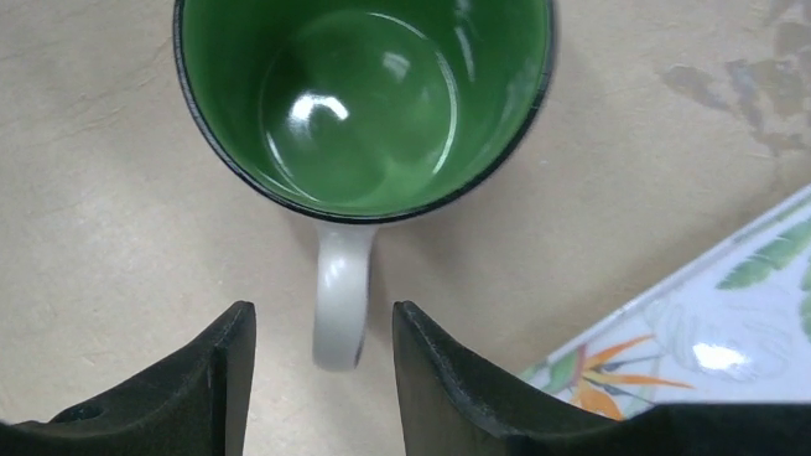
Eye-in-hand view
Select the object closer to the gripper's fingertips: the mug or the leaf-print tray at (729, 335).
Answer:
The mug
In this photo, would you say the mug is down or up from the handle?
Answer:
Up
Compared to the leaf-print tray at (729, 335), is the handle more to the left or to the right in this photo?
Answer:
Left
